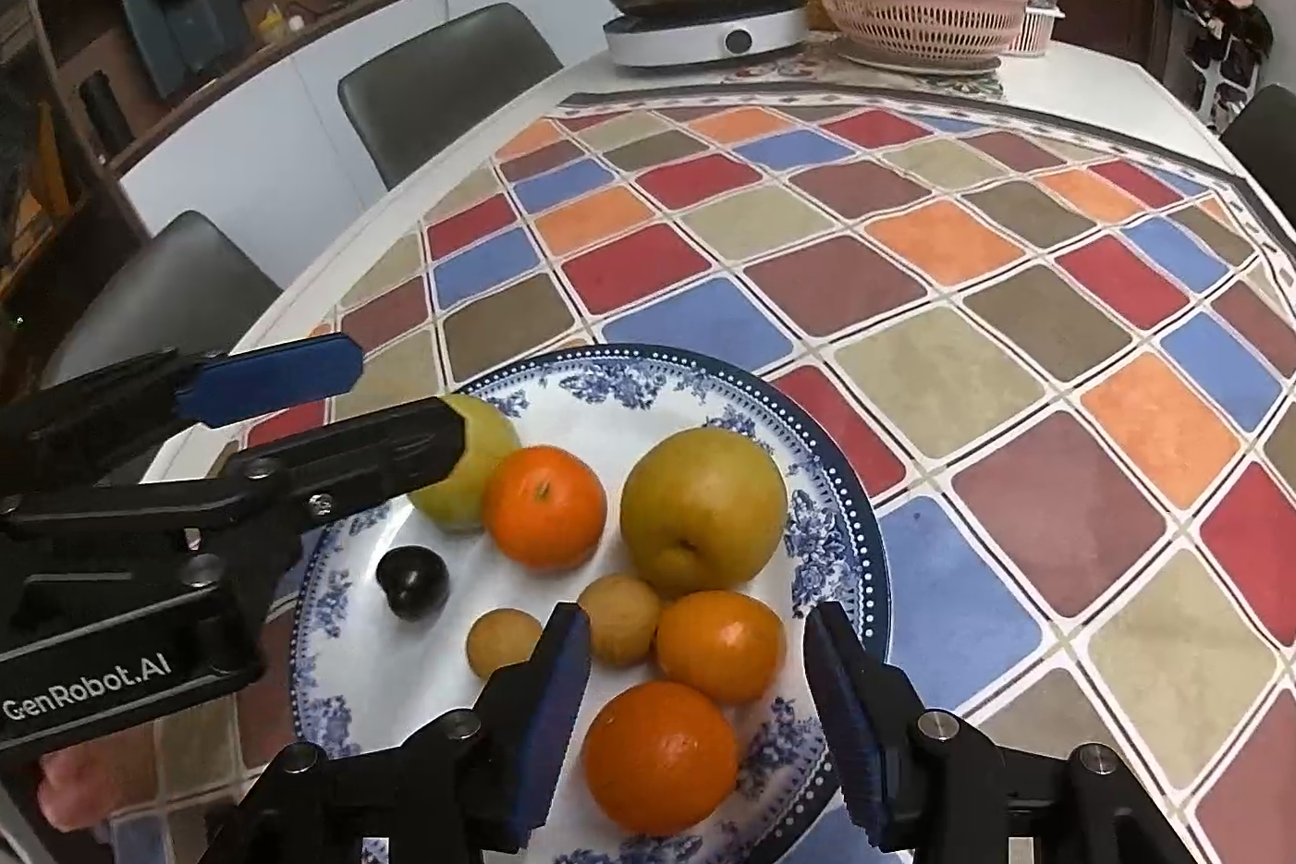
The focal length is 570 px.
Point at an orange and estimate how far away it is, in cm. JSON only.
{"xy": [660, 750], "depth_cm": 11.8}
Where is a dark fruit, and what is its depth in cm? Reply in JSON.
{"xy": [413, 576], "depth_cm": 17.4}
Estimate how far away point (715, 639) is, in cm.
13.9
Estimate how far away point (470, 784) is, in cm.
6.7
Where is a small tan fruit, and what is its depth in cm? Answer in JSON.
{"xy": [619, 604], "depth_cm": 15.6}
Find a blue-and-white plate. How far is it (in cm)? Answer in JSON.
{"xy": [372, 675], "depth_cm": 17.2}
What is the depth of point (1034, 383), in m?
0.207
